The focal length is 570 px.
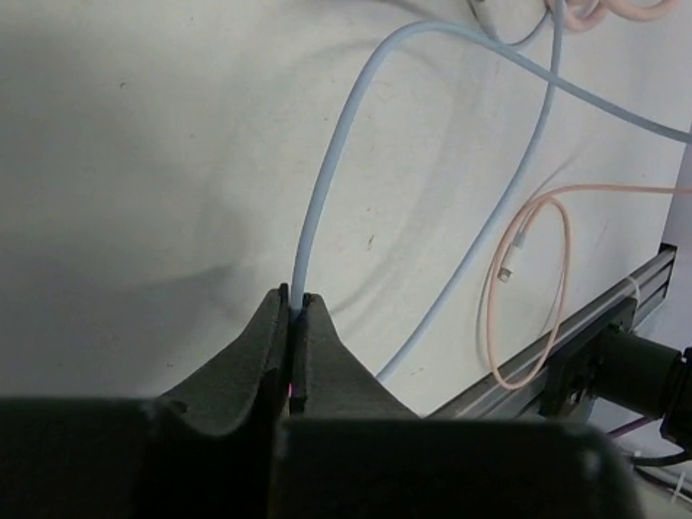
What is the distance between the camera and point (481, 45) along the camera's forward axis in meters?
0.25

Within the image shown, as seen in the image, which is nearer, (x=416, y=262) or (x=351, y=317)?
(x=351, y=317)

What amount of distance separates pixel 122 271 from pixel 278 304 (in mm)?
44

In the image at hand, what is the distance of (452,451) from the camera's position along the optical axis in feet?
0.11

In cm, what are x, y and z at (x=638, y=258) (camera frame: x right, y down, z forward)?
(30.2, -0.2, 59.8)

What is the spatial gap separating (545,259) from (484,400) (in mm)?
101

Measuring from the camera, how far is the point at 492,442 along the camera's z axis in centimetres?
3.3

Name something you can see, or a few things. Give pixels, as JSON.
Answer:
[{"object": "pale blue cable", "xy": [329, 165]}]

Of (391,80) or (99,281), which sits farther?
(391,80)

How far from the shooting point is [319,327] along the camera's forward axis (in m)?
0.12

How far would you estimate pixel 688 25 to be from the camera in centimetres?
49.9

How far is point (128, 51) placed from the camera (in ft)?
0.42

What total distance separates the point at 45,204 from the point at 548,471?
0.12 m

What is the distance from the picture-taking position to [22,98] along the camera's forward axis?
11.4cm

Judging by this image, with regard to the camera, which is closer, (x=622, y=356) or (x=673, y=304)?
(x=622, y=356)

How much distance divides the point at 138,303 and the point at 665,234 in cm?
73.9

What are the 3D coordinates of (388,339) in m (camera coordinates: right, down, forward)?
(0.019, 0.035, 0.256)

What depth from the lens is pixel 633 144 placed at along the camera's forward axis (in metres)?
0.47
